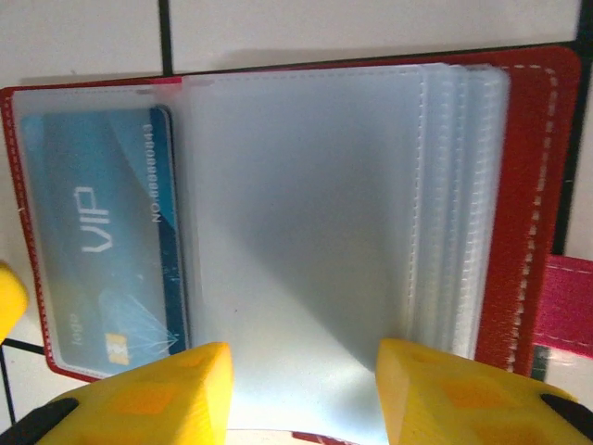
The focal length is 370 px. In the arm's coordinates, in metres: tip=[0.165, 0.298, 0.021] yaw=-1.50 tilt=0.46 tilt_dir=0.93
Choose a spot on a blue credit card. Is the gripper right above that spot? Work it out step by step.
Blue credit card: pixel (99, 166)
Where the gripper would land: (310, 352)
Gap right in the picture ≈ -0.063 m
Gap up in the picture ≈ 0.051 m
Picture right, in the arm's axes = (cos(yaw), sin(yaw)) = (cos(-1.50), sin(-1.50)) = (0.071, -0.997)
Picture up, in the arm's axes = (-sin(yaw), cos(yaw)) = (0.997, 0.071)
Move = gap right × picture right + gap up × picture up = -0.063 × (0.071, -0.997) + 0.051 × (0.997, 0.071) = (0.046, 0.066) m
New position = tip + move = (0.165, 0.298) + (0.046, 0.066) = (0.211, 0.364) m
Length of the move = √(0.046² + 0.066²) = 0.080 m
Lined up (within 0.02 m)? 0.080 ≥ 0.02, so no
